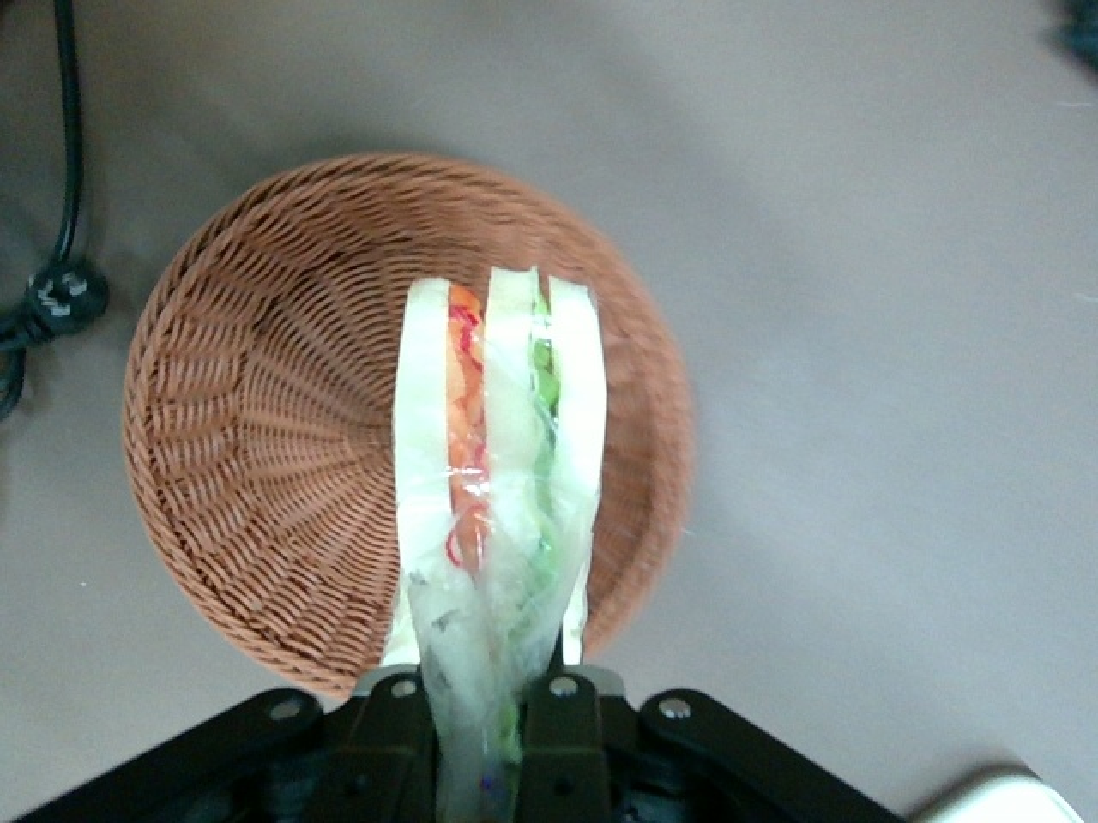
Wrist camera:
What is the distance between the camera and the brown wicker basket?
378 mm.
